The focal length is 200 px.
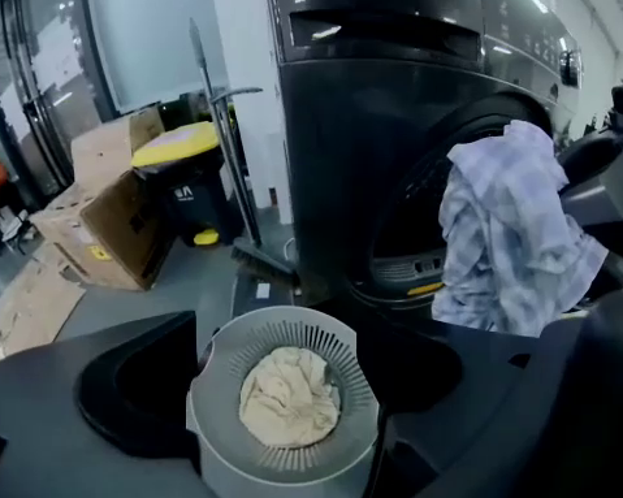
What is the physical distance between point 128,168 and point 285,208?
2.635 ft

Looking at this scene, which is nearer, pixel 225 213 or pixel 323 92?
pixel 323 92

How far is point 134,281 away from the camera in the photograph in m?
0.669

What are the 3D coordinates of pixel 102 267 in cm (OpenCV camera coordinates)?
(-90.2, 12.5, 58.4)

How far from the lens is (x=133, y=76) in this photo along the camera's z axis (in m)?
0.624

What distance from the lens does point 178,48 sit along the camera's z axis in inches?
24.14

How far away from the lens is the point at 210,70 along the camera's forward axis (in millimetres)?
773

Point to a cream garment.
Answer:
(293, 393)

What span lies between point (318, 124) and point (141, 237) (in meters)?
0.947

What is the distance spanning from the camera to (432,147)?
0.194 meters

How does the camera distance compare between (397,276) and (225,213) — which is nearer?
(397,276)

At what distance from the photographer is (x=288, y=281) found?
0.692 meters

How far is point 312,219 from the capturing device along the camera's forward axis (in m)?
0.247

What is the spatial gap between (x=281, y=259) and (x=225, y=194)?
0.399 m

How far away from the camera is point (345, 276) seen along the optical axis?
35.8cm

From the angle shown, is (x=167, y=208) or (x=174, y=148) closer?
(x=174, y=148)

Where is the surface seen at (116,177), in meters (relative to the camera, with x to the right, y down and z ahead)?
(-0.805, -0.273, 0.539)

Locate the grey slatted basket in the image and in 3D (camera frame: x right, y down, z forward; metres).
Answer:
[223,359], at (-0.195, 0.268, 0.414)

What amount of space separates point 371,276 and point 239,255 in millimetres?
513
